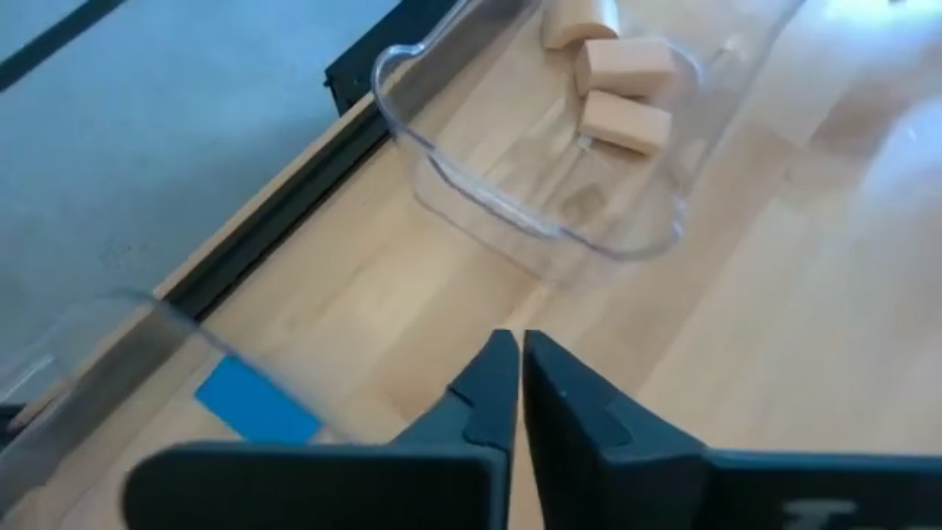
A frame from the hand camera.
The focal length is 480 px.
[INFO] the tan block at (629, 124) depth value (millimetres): 359
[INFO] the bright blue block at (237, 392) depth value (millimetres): 266
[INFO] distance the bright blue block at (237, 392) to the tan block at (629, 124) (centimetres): 32.1
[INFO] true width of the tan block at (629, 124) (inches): 1.3
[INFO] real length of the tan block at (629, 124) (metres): 0.069
